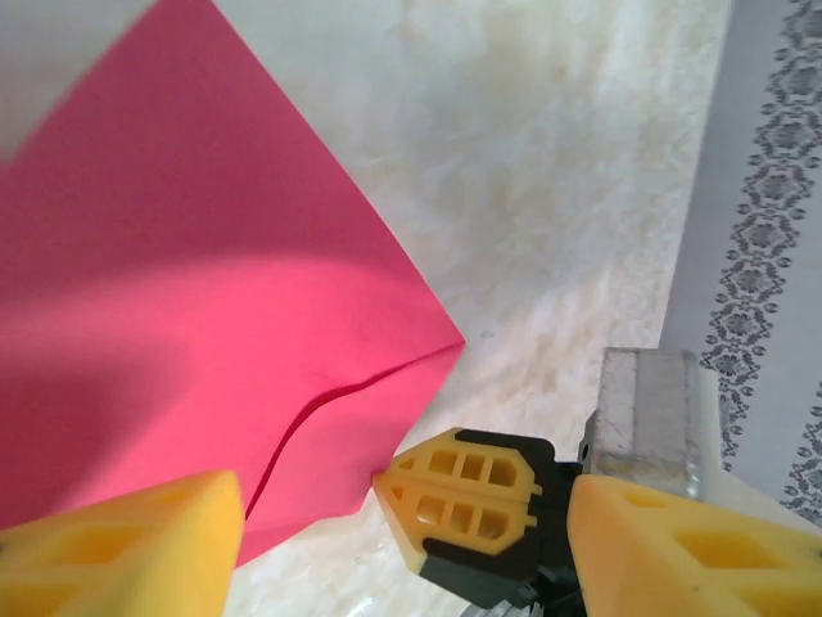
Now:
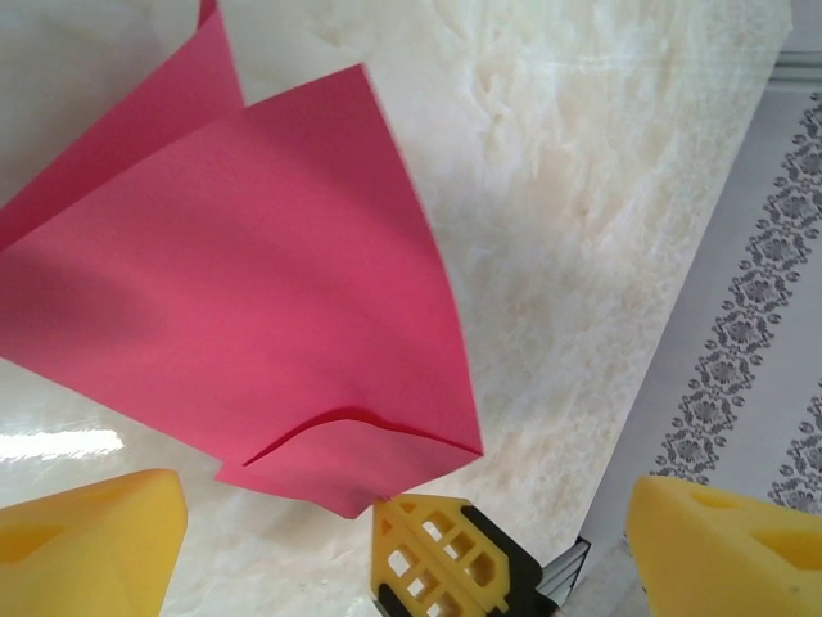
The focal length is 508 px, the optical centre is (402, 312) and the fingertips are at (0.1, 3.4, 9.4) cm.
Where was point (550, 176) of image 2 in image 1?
[504, 44]
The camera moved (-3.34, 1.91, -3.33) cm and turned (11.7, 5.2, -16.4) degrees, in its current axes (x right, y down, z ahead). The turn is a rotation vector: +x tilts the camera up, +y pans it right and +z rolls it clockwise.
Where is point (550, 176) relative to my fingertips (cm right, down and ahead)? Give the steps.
Match in image 1: (504, 44)
Lens distortion: small
With the camera's turn undone = (504, 44) rotated by (-11.7, -5.2, 16.4) degrees = (502, 196)
Shift in x = 502 - 550 = -48 px
Pixels from centre = 502 - 402 = 100 px
Depth = (focal length * move right - pixels from centre * move ahead) / shift = (508 * (-3.34) - 100 * (-3.33)) / (-48) = (-1696.72 - (-333)) / (-48) = -1363.72 / (-48) = 28.4 cm
Right of the camera = (x - centre x) * depth / focal length = (550 - 402) * 28.4 / 508 = 8.3 cm
Down from the camera = (y - centre y) * depth / focal length = (176 - 312) * 28.4 / 508 = -7.6 cm
From the fingertips = (right, down, depth) - fingertips = (8.3, -7.6, 28.4) - (0.1, 3.4, 9.4) = (8.2, -11.0, 19.0) cm
Would closing now pinch that exact spot? no
